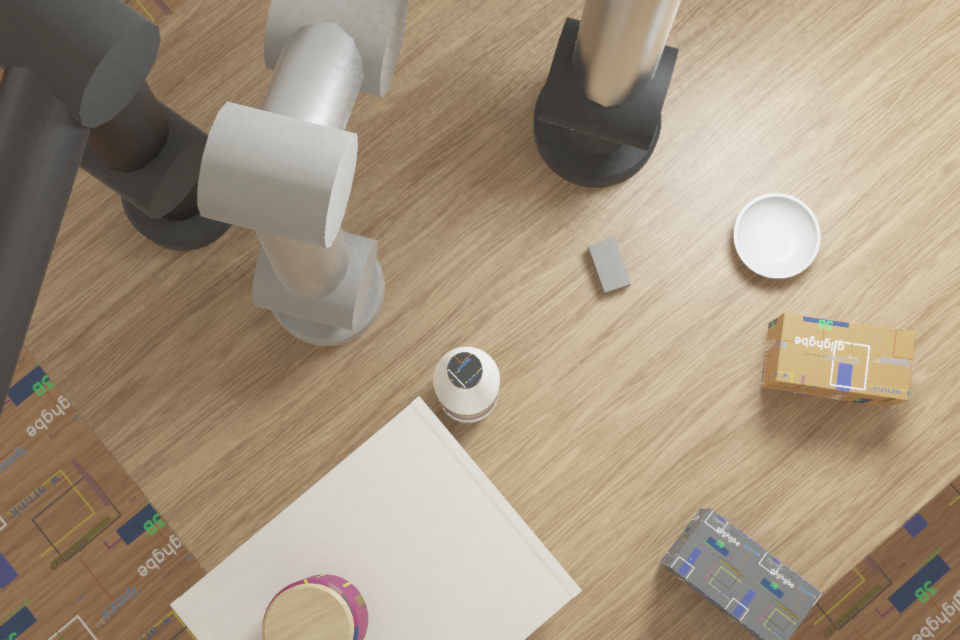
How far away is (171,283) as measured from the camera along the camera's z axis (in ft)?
4.71

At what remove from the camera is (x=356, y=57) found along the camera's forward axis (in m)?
1.11

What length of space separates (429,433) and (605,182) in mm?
380

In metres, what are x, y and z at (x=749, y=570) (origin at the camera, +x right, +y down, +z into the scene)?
(0.251, 0.233, 1.323)

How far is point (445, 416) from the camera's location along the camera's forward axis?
4.651 ft

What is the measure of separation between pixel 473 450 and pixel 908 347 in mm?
430

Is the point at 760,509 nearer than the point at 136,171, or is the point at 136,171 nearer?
the point at 136,171

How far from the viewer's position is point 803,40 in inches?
57.80

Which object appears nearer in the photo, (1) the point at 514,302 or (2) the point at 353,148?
(2) the point at 353,148

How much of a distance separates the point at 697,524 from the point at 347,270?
1.332ft

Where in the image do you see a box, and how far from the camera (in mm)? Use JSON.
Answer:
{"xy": [838, 360], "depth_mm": 1346}

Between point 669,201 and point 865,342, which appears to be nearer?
point 865,342

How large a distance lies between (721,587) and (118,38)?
28.91 inches

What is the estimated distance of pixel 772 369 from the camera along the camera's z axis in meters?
1.37

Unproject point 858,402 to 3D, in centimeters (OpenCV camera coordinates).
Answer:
(37.6, 8.2, 141.4)

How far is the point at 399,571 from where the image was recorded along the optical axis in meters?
1.16

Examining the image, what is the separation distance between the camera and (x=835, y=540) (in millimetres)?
1400

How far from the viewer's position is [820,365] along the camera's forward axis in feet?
4.41
